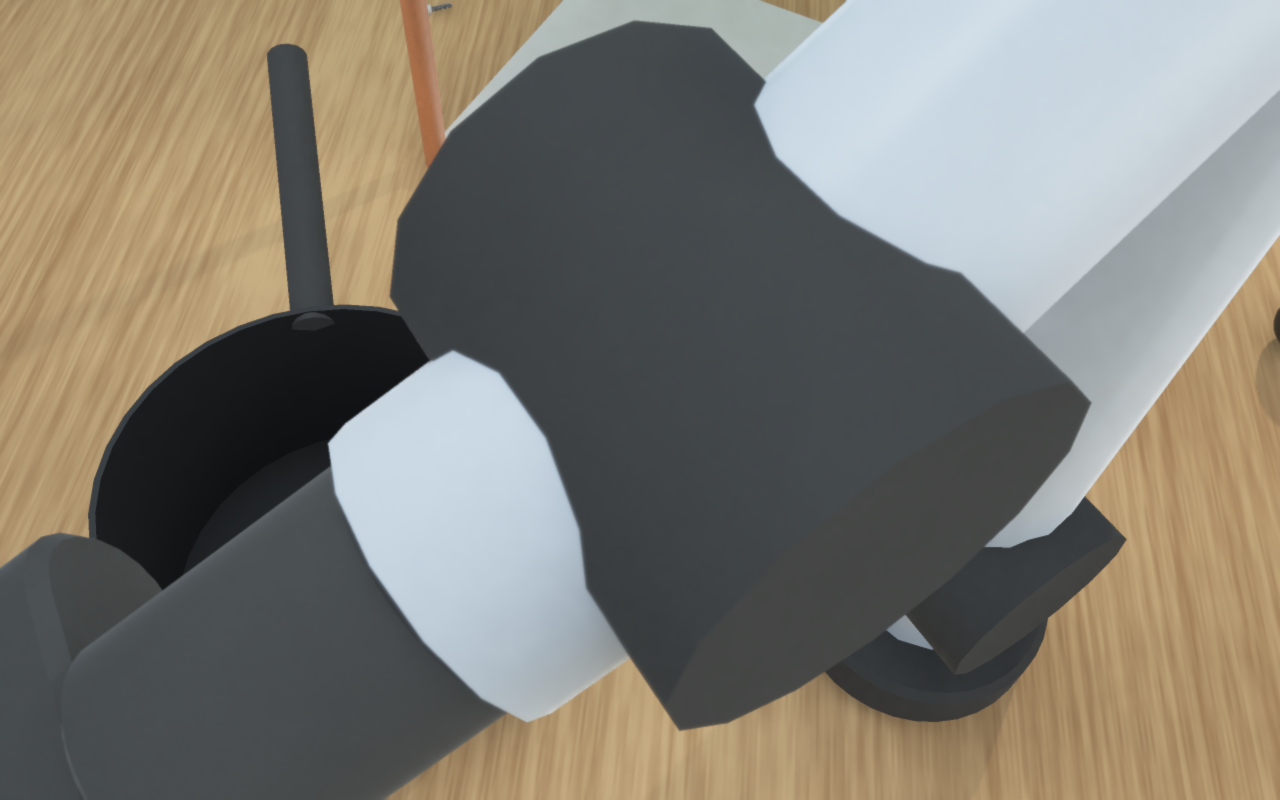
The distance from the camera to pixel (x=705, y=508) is 18.1 cm.
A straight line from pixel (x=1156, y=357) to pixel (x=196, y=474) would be 46.4 cm long.
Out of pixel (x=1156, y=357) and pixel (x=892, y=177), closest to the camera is pixel (x=892, y=177).
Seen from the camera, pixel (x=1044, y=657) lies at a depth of 61.1 cm.
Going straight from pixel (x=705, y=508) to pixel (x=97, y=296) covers 64.7 cm.
